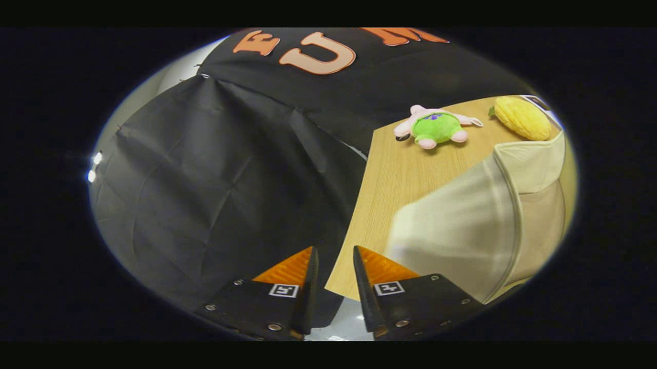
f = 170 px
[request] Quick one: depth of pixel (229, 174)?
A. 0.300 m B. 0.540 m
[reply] B. 0.540 m
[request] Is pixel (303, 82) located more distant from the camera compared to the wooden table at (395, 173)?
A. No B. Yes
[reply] B. Yes
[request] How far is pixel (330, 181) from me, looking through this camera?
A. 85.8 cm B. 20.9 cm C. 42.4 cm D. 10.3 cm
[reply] A. 85.8 cm
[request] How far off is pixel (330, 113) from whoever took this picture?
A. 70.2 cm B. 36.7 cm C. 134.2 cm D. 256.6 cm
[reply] A. 70.2 cm
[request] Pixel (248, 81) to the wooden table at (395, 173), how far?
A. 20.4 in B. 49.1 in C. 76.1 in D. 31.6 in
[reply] D. 31.6 in
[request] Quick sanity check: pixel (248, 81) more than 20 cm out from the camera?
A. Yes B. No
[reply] A. Yes
